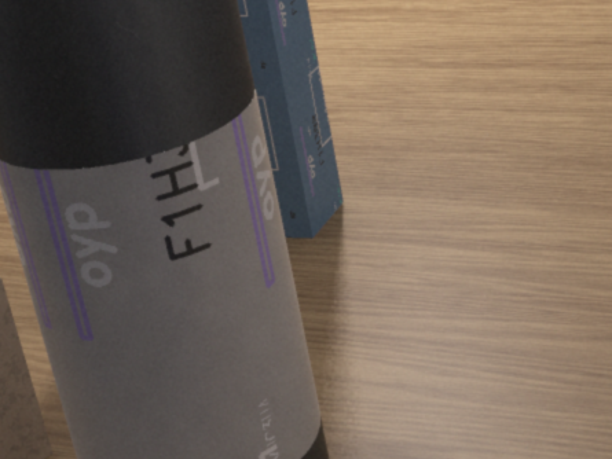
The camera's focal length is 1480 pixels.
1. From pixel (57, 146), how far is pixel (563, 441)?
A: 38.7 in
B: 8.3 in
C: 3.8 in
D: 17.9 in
B
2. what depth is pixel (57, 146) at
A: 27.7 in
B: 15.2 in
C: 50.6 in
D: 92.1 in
B
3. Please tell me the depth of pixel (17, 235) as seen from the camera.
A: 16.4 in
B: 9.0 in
A
